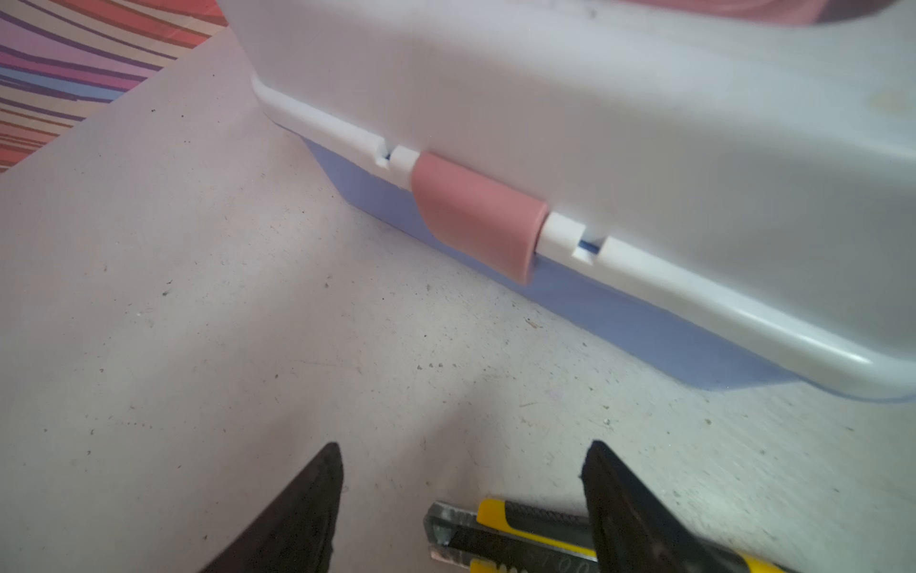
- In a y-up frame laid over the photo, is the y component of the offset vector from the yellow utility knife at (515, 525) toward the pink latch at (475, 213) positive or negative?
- Positive
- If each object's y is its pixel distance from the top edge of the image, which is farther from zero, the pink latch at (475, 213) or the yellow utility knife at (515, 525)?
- The yellow utility knife
